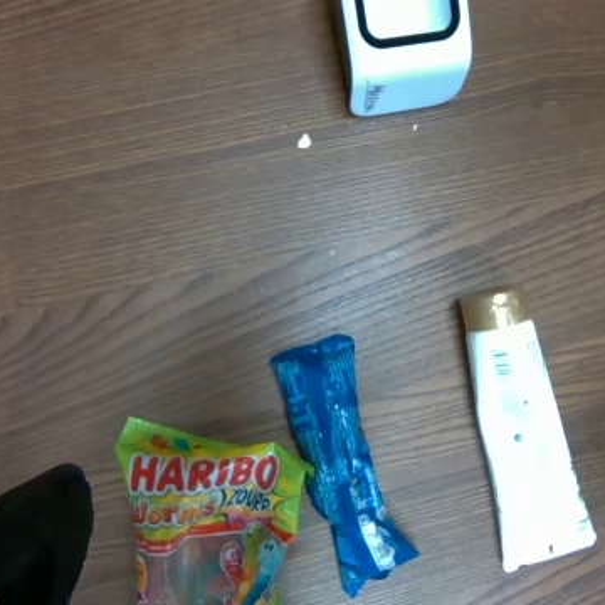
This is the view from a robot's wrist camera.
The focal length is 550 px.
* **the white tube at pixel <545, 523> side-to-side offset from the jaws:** 133 millimetres to the right.
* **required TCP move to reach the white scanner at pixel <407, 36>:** 25 millimetres to the right, then 73 millimetres up, then 347 millimetres forward.
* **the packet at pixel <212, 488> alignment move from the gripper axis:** 105 millimetres to the left, then 197 millimetres down.
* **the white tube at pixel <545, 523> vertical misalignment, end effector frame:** 259 millimetres down.
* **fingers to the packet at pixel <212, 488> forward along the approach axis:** 201 millimetres.
